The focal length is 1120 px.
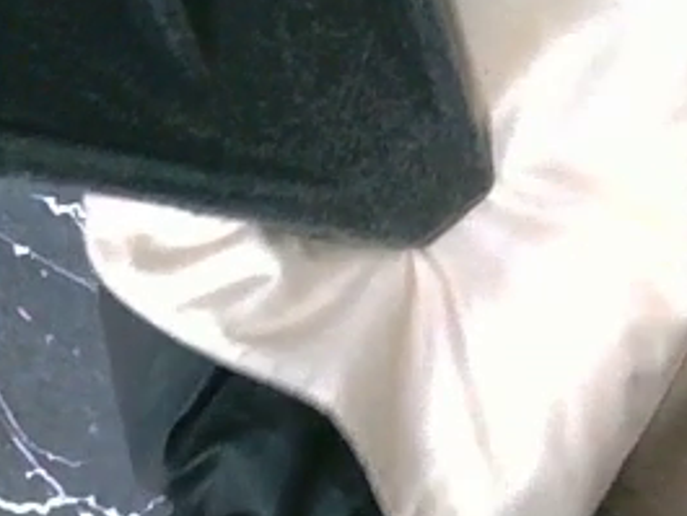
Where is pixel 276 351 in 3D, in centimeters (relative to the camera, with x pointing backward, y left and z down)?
(-10.9, 0.6, 0.9)

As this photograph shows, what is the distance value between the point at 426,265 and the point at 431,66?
22 mm

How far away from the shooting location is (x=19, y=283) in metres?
0.225

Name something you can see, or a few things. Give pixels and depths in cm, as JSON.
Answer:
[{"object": "umbrella", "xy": [563, 320], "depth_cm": 11.6}]

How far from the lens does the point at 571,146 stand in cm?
11.9

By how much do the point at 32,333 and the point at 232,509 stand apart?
0.374 feet

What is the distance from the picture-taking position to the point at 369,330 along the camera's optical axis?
11.3 cm

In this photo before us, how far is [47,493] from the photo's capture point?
0.223 m

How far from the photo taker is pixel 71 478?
21.9 centimetres

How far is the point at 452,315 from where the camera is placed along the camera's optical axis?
0.384ft

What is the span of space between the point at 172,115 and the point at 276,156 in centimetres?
1.2

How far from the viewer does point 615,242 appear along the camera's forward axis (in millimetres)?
118

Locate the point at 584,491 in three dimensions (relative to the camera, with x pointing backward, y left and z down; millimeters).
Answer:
(-115, -25, 24)

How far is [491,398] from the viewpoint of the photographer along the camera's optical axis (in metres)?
0.115
